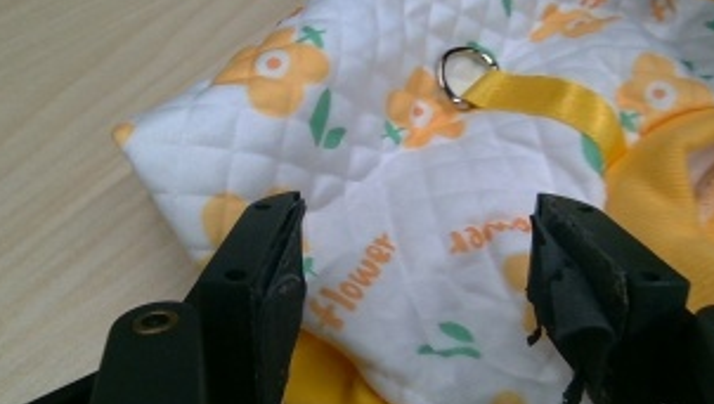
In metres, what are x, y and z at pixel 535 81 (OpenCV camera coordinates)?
(0.053, -0.036, 0.152)

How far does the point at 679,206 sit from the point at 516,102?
0.189 feet

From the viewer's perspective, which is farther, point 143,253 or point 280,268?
point 143,253

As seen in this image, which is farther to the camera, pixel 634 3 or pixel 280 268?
pixel 634 3

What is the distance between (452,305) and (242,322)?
0.043m

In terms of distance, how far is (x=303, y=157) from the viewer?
0.367 ft

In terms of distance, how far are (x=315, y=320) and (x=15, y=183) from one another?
0.116 metres

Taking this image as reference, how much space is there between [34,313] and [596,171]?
0.483 ft

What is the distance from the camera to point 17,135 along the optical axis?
168 mm

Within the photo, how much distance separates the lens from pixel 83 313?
137 mm

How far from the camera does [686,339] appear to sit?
0.064 metres

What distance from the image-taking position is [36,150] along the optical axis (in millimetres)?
165

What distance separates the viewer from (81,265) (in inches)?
5.69

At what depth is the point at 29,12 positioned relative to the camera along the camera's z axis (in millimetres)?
200

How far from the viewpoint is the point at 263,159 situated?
0.105 meters

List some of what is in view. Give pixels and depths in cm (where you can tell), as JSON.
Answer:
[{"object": "yellow strap", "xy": [549, 102], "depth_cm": 14.3}, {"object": "small metal ring", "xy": [464, 72]}]

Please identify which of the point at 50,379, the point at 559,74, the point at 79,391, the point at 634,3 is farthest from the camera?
the point at 634,3

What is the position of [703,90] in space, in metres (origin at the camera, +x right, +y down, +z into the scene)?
(0.105, -0.034, 0.151)
